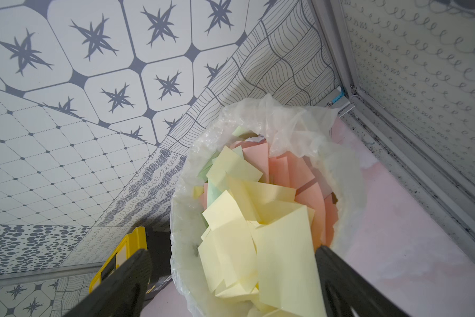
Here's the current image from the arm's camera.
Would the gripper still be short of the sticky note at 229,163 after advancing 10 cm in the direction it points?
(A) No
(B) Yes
(B) Yes
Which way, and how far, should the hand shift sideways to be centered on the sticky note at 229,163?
Left by 0.2 cm.
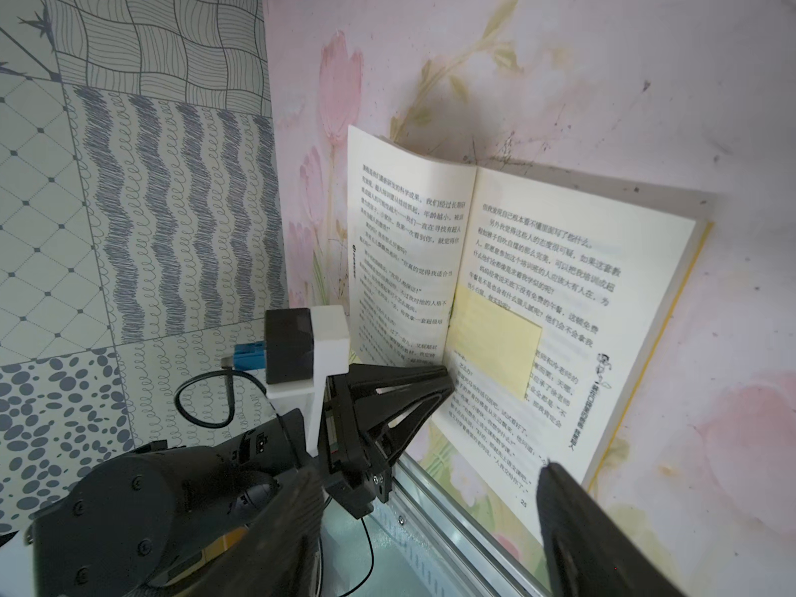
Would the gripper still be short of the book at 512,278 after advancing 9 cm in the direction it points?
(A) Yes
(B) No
(A) Yes
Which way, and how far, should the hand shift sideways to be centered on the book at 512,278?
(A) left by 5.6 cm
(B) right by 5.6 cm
(B) right by 5.6 cm
